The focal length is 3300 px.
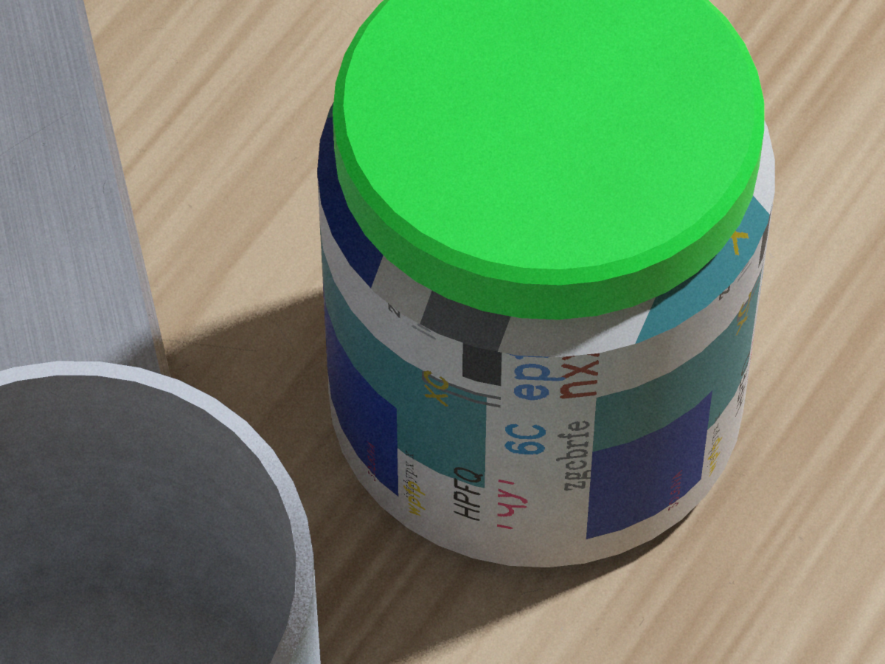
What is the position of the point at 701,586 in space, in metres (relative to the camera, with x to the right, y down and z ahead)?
(0.052, 0.051, 0.663)

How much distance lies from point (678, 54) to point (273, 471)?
0.109 m

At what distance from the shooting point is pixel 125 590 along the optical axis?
0.658m

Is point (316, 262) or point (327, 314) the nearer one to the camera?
point (327, 314)

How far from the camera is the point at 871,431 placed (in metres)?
0.684

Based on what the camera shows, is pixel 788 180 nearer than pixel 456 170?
No

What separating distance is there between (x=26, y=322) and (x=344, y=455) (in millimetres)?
73

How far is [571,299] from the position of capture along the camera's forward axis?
1.923ft

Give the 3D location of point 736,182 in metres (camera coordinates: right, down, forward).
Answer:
(0.053, -0.027, 0.592)

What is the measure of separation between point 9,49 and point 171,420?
15.5cm

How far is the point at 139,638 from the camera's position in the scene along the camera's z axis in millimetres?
652

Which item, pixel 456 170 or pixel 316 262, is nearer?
pixel 456 170

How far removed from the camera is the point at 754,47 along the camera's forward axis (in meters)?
0.740

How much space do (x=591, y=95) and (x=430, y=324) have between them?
5.1cm

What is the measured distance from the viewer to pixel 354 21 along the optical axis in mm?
744

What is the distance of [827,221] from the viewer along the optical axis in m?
0.713

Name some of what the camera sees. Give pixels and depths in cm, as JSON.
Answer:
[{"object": "jar", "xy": [542, 266], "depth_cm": 58.1}]

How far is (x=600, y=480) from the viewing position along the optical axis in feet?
2.079
